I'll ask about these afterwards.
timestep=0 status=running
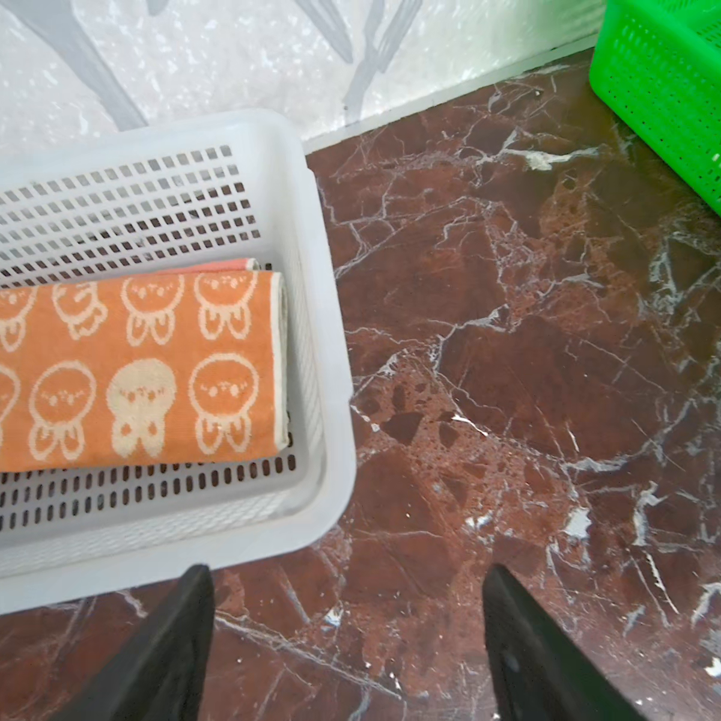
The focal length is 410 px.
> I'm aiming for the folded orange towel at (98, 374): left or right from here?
left
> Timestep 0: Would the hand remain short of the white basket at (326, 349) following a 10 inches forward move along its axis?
nope
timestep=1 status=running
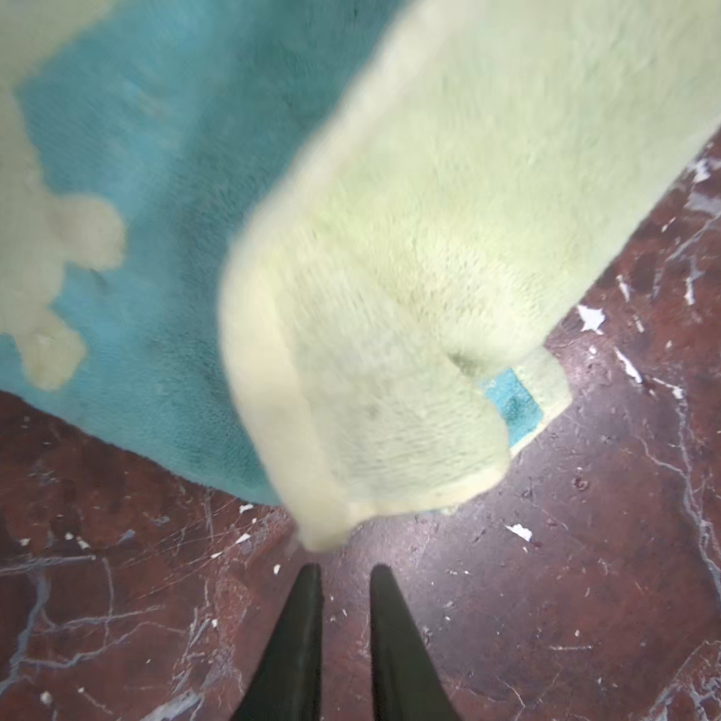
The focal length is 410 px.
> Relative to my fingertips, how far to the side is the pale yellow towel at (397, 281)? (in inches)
0.5 right
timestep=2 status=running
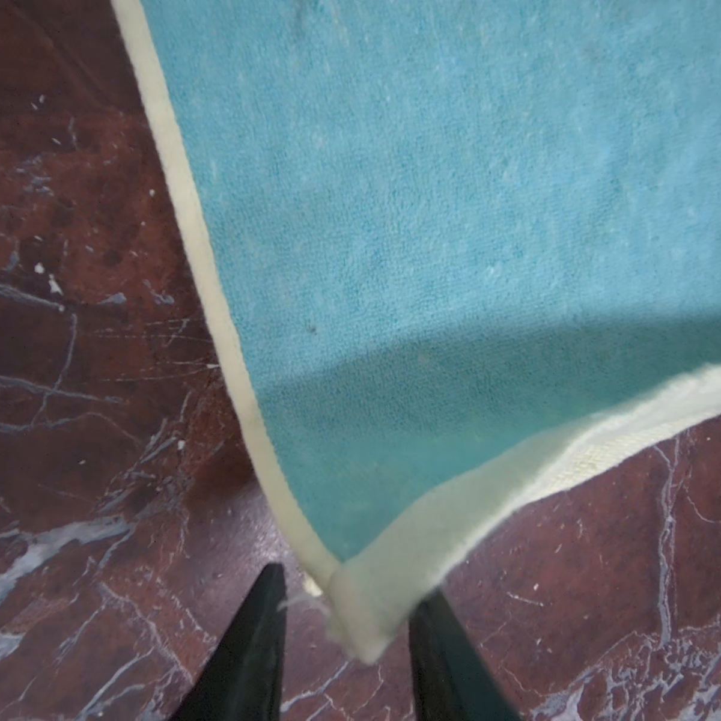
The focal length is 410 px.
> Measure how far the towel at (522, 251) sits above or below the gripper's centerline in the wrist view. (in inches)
2.2 up
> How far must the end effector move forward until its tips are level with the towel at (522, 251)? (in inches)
3.1
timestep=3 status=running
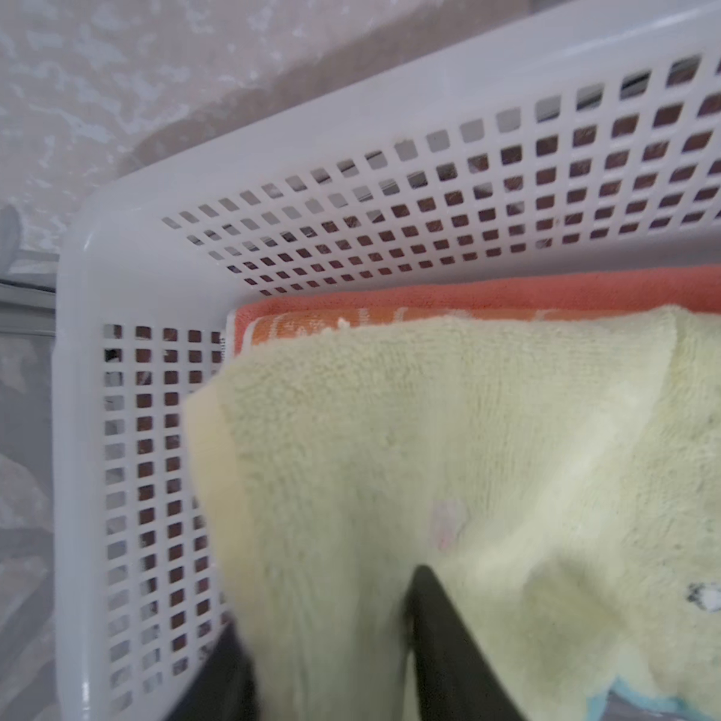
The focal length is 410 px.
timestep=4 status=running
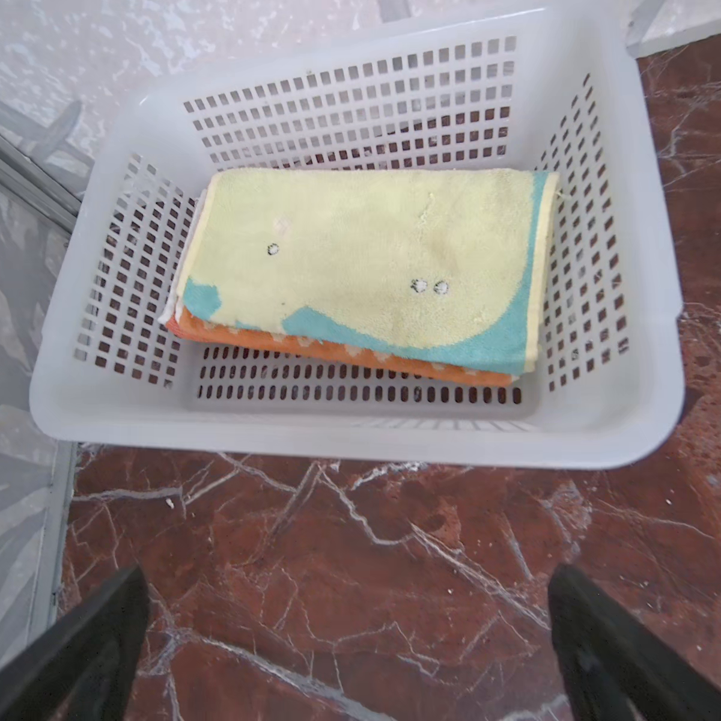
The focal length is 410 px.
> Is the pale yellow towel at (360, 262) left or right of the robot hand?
right
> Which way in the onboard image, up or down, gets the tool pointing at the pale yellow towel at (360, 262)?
up
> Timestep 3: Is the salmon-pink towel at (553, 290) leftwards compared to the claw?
nope
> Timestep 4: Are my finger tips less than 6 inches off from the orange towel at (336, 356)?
nope
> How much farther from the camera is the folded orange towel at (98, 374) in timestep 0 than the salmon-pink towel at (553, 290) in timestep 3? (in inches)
4.8
